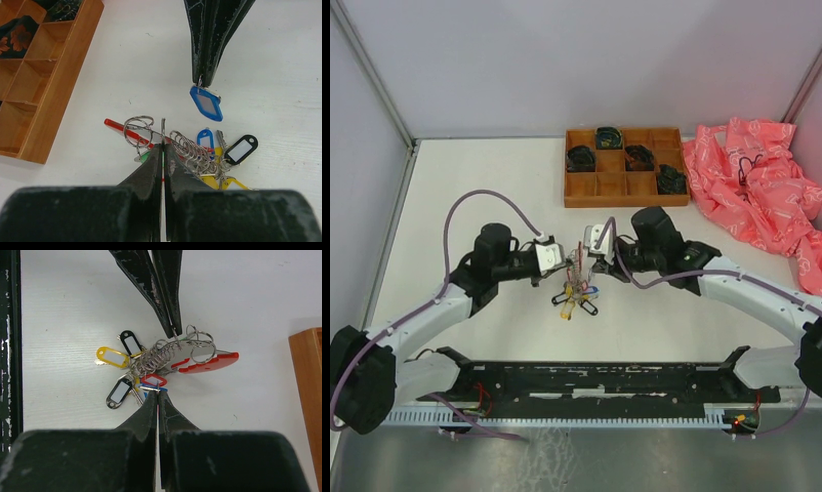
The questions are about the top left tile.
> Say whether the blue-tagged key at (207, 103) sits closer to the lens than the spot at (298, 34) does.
Yes.
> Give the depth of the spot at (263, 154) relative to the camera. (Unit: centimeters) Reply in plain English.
In camera coordinates, the spot at (263, 154) has a depth of 25.1 centimeters.
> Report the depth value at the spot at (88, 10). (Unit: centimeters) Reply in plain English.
Looking through the camera, the spot at (88, 10) is about 40.0 centimeters away.
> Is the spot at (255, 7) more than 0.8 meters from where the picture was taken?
No.
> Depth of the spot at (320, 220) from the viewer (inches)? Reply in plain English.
The camera sees the spot at (320, 220) at a depth of 8.4 inches.
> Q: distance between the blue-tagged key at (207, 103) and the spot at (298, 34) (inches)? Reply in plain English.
A string stretched from the blue-tagged key at (207, 103) to the spot at (298, 34) would measure 9.7 inches.
